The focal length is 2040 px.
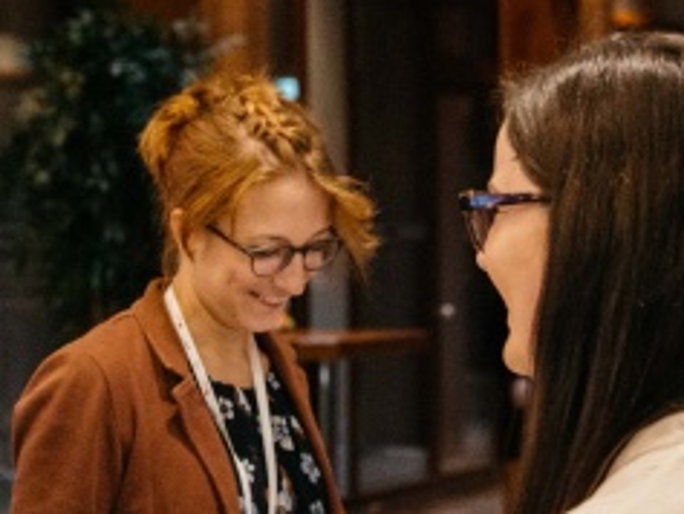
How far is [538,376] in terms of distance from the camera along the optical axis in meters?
1.38

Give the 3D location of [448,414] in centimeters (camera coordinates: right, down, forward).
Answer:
(62, 92, 1205)

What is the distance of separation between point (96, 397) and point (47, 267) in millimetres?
5511

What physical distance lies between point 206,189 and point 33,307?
268 inches

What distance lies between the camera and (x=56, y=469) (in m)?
2.45

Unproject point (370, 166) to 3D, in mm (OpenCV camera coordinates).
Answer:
(159, -508, 11467)

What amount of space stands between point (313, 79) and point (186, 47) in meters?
2.85

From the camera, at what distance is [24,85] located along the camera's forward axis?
31.0 feet

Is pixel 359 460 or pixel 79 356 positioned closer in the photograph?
pixel 79 356

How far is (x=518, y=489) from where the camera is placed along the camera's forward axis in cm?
140

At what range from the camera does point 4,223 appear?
9.14 metres

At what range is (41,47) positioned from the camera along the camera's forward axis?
8.07m

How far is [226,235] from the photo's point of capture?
2.63 metres

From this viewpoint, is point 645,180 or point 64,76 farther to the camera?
point 64,76

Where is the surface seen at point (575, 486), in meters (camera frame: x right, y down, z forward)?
(0.15, 0.15, 1.35)

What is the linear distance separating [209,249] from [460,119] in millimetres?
9865

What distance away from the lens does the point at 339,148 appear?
37.1 feet

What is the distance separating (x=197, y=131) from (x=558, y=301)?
1.39 m

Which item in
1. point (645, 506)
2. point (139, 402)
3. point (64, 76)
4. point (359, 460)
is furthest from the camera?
point (359, 460)

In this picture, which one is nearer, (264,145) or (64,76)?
(264,145)

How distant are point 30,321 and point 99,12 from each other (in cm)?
188

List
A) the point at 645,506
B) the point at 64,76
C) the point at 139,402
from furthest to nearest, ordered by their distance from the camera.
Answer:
the point at 64,76
the point at 139,402
the point at 645,506

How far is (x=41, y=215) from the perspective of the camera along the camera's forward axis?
7905 mm
